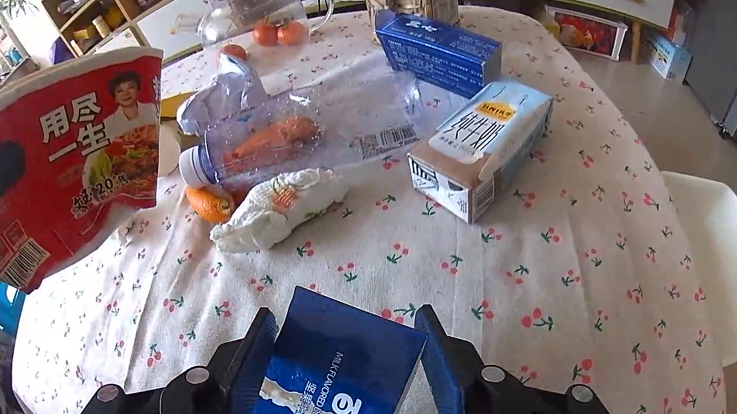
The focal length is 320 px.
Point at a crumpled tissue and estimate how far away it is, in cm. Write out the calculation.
Position in the image: (275, 209)
Edges: (217, 249), (331, 170)
Span in pixels = √((331 - 217)² + (249 - 170)²) = 139 px
True span ≈ 9.3 cm
Depth = focal length × true span / span in pixels = 320 × 9.3 / 139 = 21.4 cm
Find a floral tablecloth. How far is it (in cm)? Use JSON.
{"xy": [553, 287], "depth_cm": 16.0}
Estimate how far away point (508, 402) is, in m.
0.061
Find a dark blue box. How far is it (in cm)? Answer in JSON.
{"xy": [440, 50], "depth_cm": 21.5}
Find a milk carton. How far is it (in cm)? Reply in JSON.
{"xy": [486, 142], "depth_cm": 17.8}
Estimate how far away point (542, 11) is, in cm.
69.5
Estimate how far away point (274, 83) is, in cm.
33.1
